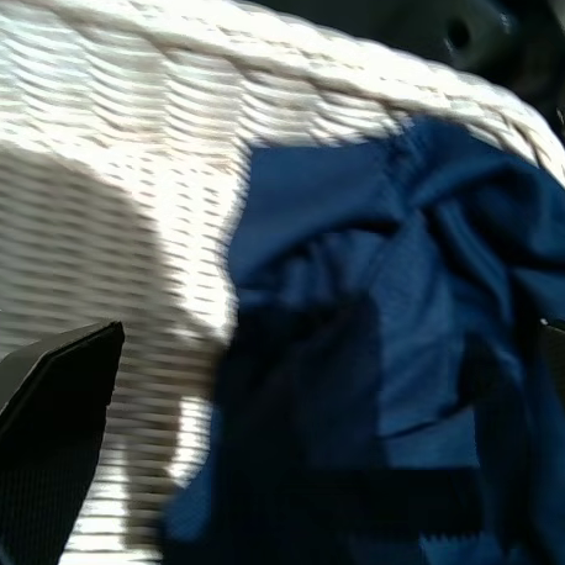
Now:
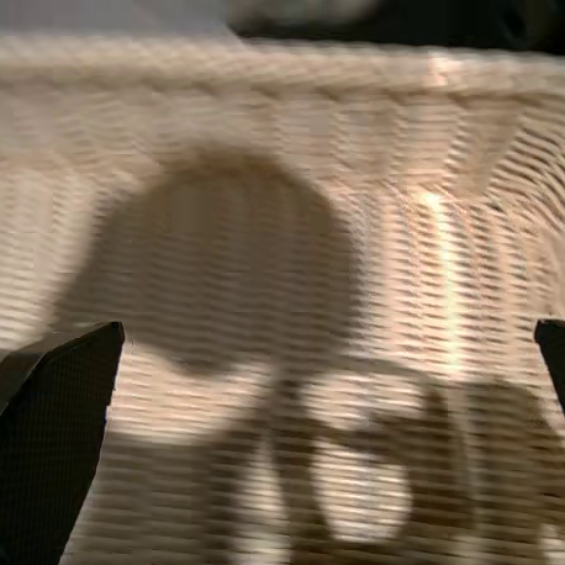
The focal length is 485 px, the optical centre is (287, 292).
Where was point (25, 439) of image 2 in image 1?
on the gripper
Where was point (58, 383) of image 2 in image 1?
on the gripper
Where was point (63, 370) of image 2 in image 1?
on the gripper
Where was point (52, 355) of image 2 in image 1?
on the gripper
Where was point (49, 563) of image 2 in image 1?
on the gripper
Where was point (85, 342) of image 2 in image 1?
on the gripper
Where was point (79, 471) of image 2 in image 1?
on the gripper
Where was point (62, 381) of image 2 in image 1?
on the gripper
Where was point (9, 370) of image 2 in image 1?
on the gripper
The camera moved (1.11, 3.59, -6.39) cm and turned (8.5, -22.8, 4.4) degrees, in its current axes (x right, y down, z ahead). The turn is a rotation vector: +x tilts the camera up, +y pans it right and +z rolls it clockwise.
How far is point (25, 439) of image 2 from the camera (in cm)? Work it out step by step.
Match in image 1: it moves with the camera, so can't triangulate
Depth by eye ≈ 6.9 cm
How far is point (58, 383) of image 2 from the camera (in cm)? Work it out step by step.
Match in image 1: it moves with the camera, so can't triangulate
Depth by eye ≈ 7.8 cm
